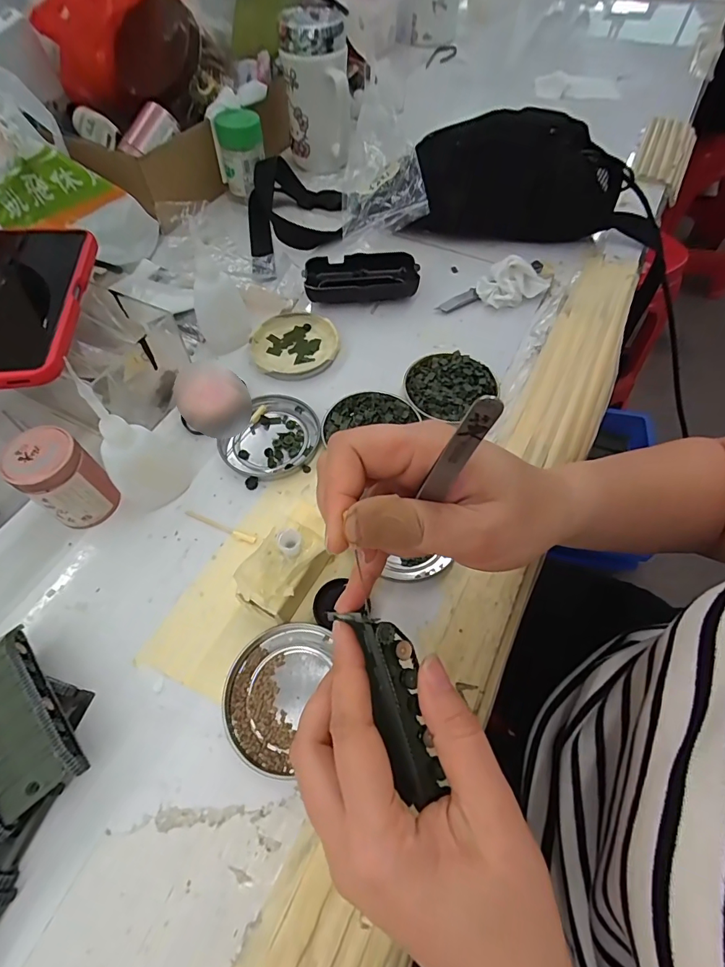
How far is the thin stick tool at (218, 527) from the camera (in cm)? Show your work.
Edge pixels: (186, 515), (257, 541)
Physical size across the view ≈ 5.4 cm
Size in the image = sqrt((257 - 186)^2 + (541 - 515)^2) = 76 px
Focal length ≈ 440 px
Depth = focal length * physical size / size in the image = 440 * 5.4 / 76 = 31.3 cm
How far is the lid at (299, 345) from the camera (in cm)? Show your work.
Edge pixels: (249, 345), (339, 345)
Physical size across the view ≈ 8.3 cm
Size in the image = 339 - 249 = 90 px
Depth = focal length * physical size / size in the image = 440 * 8.3 / 90 = 40.6 cm
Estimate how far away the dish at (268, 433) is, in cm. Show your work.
Edge pixels: (303, 402), (241, 475)
Physical size across the view ≈ 7.7 cm
Size in the image = sqrt((303 - 241)^2 + (475 - 402)^2) = 96 px
Depth = focal length * physical size / size in the image = 440 * 7.7 / 96 = 35.3 cm
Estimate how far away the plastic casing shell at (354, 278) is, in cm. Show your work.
Edge pixels: (304, 280), (420, 277)
Physical size across the view ≈ 11.6 cm
Size in the image = sqrt((420 - 304)^2 + (280 - 277)^2) = 116 px
Depth = focal length * physical size / size in the image = 440 * 11.6 / 116 = 44.0 cm
